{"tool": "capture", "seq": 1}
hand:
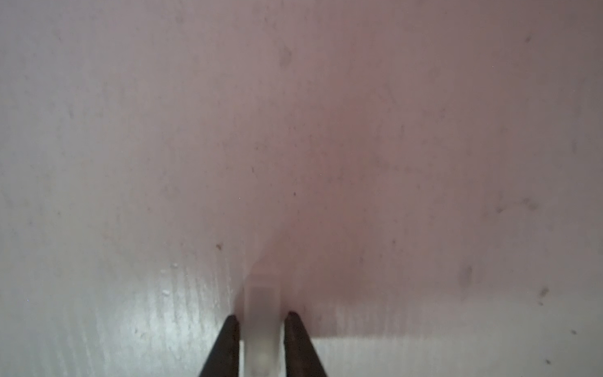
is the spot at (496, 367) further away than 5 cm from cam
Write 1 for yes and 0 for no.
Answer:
1
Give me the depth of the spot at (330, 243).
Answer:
9.7 cm
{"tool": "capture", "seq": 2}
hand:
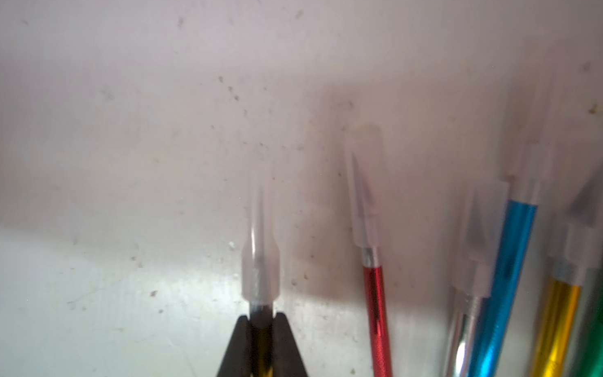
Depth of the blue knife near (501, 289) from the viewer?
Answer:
12.0 cm
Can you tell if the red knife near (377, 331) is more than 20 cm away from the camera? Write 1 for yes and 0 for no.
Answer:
0
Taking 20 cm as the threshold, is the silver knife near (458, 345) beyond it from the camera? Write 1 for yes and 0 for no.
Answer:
0
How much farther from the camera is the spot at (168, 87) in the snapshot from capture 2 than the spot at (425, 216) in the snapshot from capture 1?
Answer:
2.8 cm
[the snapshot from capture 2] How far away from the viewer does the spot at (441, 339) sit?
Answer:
13.0 cm
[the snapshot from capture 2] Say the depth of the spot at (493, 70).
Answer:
11.6 cm
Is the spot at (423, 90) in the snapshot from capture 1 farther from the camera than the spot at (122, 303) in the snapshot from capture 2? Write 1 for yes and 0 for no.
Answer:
0
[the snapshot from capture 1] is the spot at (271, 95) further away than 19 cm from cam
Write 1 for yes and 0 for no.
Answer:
0
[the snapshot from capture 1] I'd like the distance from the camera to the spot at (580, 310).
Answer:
10.9 cm
